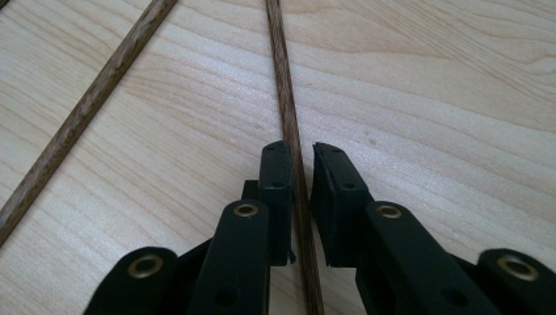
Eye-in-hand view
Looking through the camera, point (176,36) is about 13 centimetres away.
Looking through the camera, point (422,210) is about 11 centimetres away.
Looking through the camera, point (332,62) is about 13 centimetres away.
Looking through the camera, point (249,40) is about 13 centimetres away.
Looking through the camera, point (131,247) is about 11 centimetres away.
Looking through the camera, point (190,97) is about 12 centimetres away.
